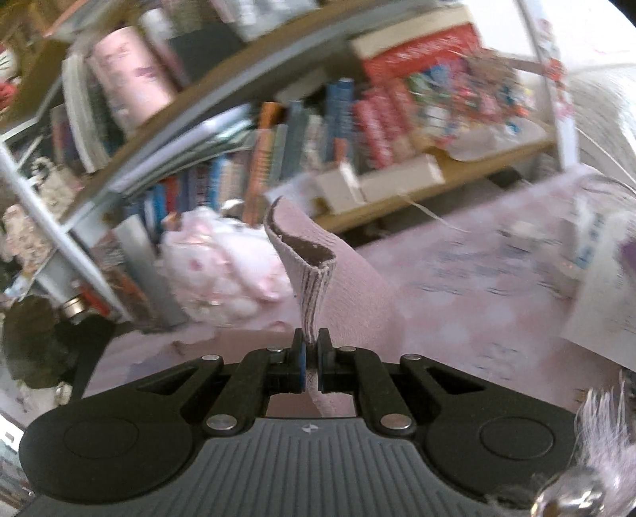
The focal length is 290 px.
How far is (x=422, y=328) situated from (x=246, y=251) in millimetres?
256

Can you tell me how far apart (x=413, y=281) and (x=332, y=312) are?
0.224 meters

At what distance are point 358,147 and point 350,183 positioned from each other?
0.195 feet

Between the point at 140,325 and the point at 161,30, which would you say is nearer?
the point at 161,30

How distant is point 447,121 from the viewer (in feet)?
1.162

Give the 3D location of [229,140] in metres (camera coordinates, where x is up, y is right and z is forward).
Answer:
(0.187, -0.117, 0.410)

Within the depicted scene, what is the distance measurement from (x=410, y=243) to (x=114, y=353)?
71.6cm

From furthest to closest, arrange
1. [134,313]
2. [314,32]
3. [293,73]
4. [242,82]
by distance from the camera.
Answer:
[134,313], [293,73], [242,82], [314,32]

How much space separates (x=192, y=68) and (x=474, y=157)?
42.6 cm

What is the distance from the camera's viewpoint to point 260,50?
0.294 meters

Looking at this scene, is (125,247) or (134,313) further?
(134,313)

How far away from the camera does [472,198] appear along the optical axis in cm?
40.4

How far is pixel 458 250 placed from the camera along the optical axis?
0.337 m

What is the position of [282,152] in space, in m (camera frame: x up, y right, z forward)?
(0.183, -0.040, 0.457)

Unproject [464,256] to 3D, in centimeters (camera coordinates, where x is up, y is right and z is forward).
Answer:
(1.0, 19.1, 32.5)

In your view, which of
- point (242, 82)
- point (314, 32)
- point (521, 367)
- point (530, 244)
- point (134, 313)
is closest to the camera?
point (521, 367)

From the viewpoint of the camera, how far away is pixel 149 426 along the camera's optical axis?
0.050 metres

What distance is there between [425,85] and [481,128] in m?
0.105

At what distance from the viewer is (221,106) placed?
43.9 cm

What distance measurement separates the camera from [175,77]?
0.336m

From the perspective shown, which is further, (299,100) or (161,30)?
(299,100)

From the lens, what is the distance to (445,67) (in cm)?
33.4

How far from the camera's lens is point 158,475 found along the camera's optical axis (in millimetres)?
38
